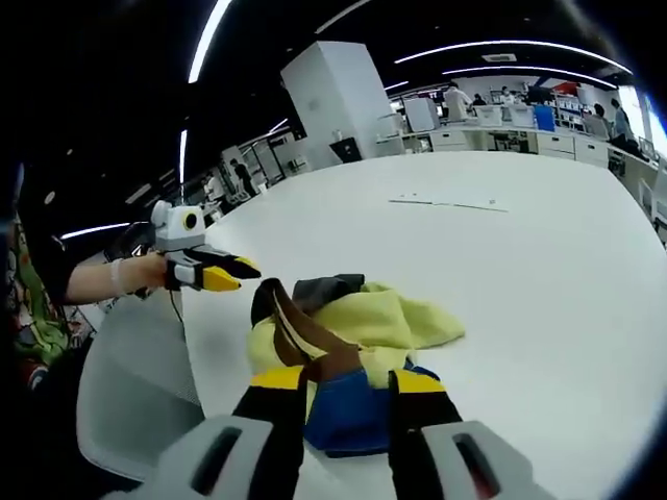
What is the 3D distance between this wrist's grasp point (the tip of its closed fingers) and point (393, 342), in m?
0.076

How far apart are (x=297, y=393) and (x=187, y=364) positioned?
1.368 ft

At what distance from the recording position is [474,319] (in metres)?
0.192

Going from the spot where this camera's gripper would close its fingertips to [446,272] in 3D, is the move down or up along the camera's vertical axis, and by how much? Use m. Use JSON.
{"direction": "up", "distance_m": 0.047}

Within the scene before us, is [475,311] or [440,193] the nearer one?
[475,311]

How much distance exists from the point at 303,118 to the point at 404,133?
67.78 inches

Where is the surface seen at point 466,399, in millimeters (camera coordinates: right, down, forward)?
(99, 108, 133)

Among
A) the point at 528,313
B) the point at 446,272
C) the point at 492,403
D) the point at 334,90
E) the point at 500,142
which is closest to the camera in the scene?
the point at 492,403

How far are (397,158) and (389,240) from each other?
2.614ft

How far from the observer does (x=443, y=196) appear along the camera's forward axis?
1.480 ft

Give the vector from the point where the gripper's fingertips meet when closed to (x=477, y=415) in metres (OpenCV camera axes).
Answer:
(0.093, 0.061, -0.010)

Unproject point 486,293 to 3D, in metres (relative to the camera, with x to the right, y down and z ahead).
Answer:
(0.161, 0.031, 0.210)

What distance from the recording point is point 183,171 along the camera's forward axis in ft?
13.819

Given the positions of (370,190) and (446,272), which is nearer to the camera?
(446,272)

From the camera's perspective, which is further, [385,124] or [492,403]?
[385,124]

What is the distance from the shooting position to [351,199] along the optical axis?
2.093 feet

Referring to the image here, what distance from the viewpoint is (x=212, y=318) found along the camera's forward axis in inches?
14.43

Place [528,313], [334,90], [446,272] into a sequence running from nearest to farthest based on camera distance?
1. [528,313]
2. [446,272]
3. [334,90]

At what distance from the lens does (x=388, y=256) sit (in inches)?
12.98

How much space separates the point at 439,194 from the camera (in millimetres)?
468

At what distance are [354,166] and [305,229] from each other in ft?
2.598

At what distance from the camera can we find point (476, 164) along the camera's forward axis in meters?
0.591

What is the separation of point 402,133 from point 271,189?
160.9 cm

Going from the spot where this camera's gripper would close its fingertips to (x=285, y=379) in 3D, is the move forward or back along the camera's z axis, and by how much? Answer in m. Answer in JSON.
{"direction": "back", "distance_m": 0.041}

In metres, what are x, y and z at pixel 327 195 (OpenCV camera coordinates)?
(-0.059, -0.259, 0.775)

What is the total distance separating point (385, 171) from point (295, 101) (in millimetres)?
3115

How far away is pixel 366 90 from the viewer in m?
2.303
